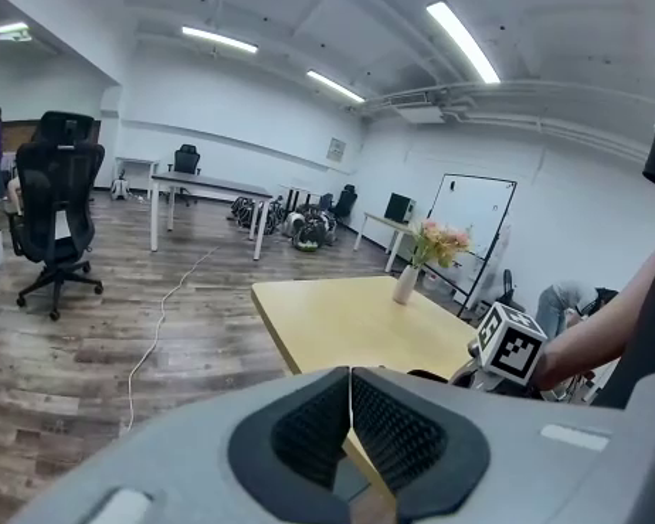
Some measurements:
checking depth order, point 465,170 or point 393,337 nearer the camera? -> point 393,337
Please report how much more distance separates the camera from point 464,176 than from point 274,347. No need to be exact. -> ~112 cm
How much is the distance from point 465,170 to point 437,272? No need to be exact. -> ~200 cm
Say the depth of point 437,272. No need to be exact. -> ~317 cm
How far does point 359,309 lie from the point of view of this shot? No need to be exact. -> ~59 cm
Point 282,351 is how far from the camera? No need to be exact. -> ~41 cm
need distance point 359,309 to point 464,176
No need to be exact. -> ~291 cm
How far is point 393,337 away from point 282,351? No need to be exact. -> ~27 cm
